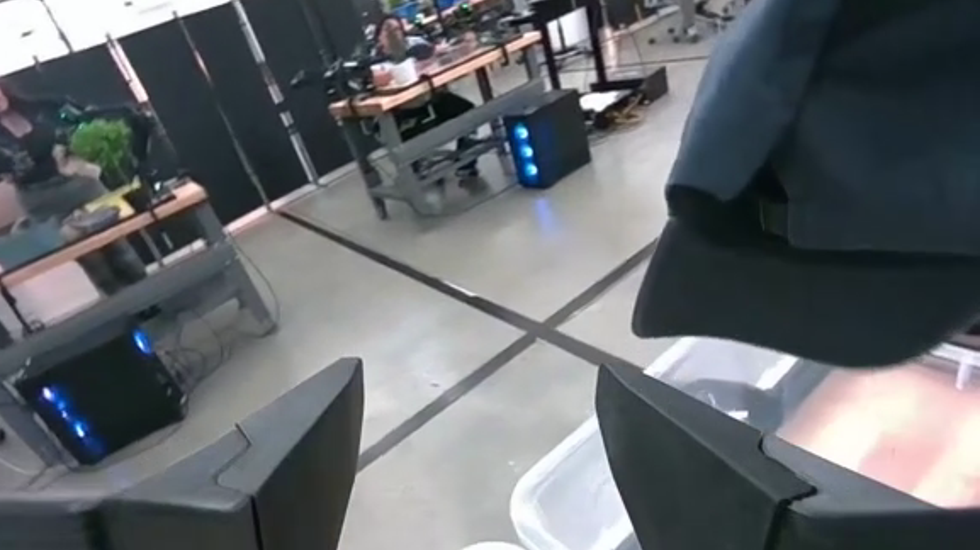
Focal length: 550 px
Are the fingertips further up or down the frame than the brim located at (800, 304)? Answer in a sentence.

The fingertips are further down in the frame.

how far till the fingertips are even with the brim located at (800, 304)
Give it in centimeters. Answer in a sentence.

Along where the gripper points, the separation between its tips and the brim located at (800, 304) is 13.2 cm.

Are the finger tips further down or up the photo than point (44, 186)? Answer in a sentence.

The finger tips are further down in the photo.

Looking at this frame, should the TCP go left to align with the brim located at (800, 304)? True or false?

false

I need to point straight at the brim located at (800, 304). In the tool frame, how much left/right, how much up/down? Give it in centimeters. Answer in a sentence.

The in-plane displacement from the gripper axis to the brim located at (800, 304) amounts to 15.1 cm to the right and 3.3 cm down.

